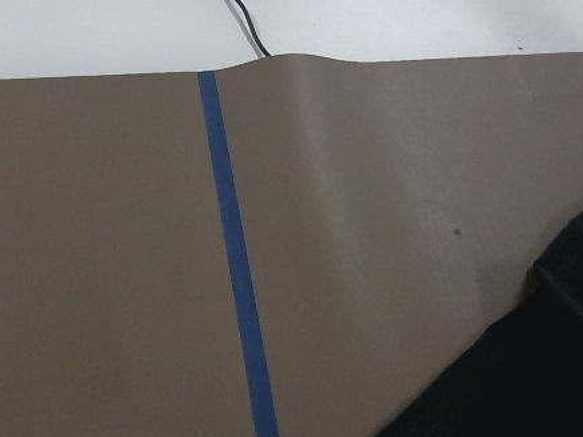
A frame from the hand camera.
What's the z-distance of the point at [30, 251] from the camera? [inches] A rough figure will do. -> About 11 inches.
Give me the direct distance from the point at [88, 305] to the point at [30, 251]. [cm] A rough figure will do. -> Around 4 centimetres.
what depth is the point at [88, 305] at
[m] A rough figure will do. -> About 0.29 metres.
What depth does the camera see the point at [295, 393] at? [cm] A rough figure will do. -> That's 29 centimetres.
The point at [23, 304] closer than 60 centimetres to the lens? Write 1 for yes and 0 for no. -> 1
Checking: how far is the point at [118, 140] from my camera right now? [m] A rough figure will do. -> Its depth is about 0.33 metres.
